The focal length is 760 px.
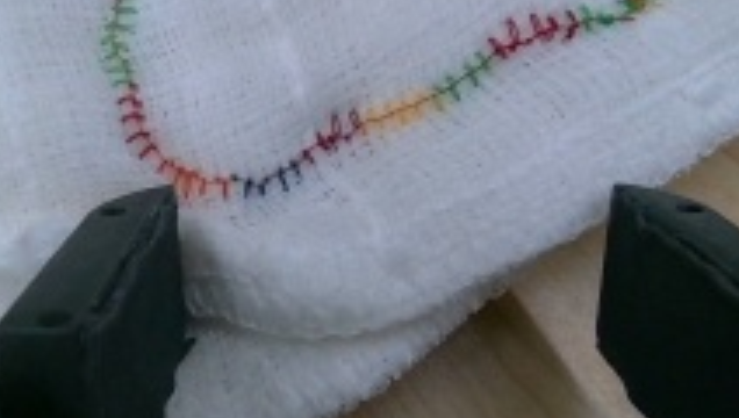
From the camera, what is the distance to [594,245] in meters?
0.12

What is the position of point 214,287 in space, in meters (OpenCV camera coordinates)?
(-0.018, 0.009, 0.087)

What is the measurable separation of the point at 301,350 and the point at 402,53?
0.143 feet

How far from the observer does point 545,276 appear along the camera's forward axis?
12.2 cm

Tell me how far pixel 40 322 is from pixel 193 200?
3.6 cm

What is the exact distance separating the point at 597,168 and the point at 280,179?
0.144 feet

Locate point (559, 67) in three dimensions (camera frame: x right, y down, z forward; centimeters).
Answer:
(2.7, -2.0, 10.8)

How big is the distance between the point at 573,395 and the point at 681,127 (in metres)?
0.04

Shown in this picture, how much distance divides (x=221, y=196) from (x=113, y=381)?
1.58 inches

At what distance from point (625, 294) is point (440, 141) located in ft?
0.11

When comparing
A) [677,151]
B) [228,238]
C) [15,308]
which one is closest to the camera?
[15,308]

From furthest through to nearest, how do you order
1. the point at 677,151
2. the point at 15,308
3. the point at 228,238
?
the point at 677,151 → the point at 228,238 → the point at 15,308

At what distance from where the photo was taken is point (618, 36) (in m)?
0.11

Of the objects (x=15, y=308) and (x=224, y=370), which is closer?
(x=15, y=308)

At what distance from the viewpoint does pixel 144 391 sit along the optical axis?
2.88 inches

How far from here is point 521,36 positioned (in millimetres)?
108

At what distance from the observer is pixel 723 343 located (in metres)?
0.07

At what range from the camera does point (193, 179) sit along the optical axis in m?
0.10

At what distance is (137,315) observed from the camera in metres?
0.07

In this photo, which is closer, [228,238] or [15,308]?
[15,308]

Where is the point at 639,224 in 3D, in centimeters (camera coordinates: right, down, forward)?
(2.9, 0.2, 8.4)

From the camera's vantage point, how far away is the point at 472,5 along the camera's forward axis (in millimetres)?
109

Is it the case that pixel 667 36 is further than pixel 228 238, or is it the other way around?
pixel 667 36
